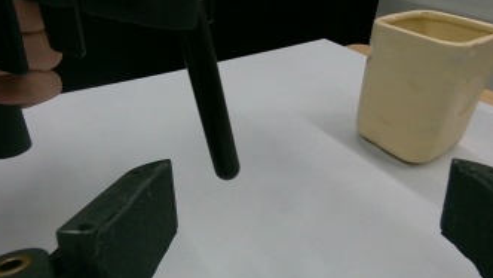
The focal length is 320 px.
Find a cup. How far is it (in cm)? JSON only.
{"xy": [435, 48], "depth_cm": 22.4}
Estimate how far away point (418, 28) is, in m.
0.295
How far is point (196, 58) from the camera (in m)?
0.116
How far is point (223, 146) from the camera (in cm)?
13.5
